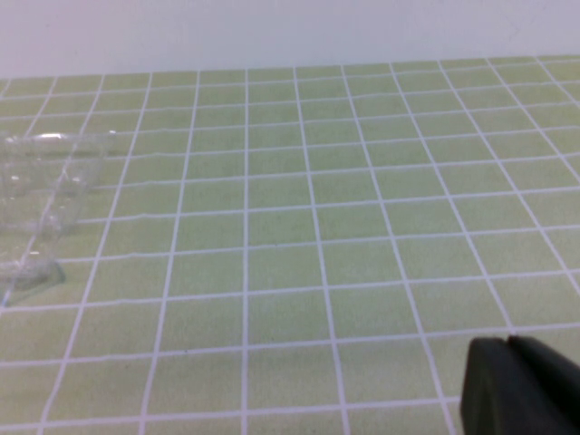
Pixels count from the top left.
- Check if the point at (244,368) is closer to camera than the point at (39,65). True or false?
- True
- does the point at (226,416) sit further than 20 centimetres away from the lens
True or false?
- True
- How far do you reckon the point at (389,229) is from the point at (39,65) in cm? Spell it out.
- Thirty-nine centimetres
